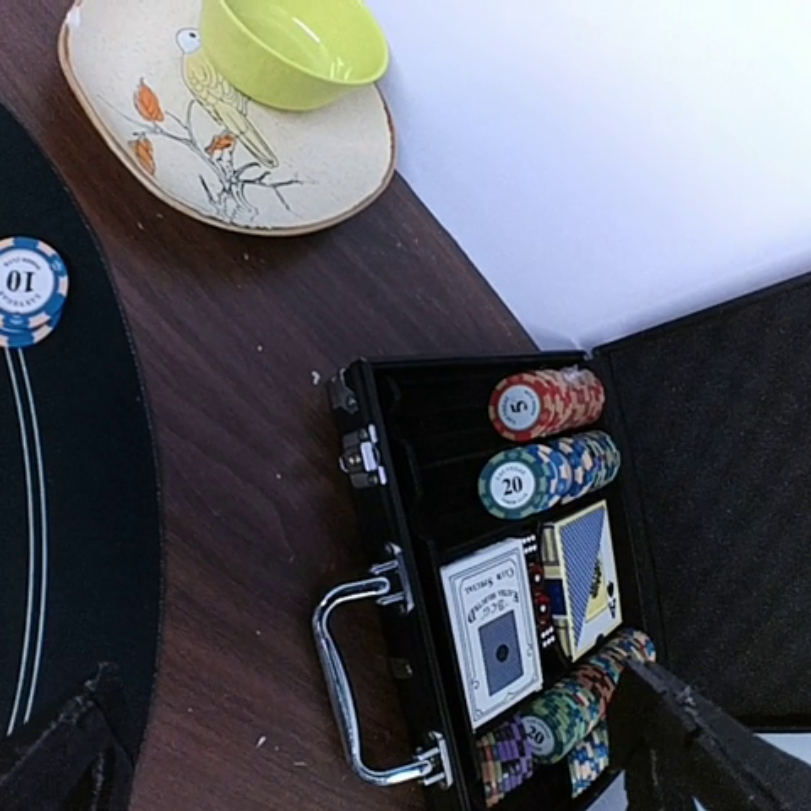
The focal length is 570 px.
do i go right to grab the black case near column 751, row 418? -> Yes
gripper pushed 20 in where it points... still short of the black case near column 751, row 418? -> No
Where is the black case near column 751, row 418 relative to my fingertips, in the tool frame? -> 9.5 in right / 1.8 in down / 8.5 in forward
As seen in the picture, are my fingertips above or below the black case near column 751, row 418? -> Below
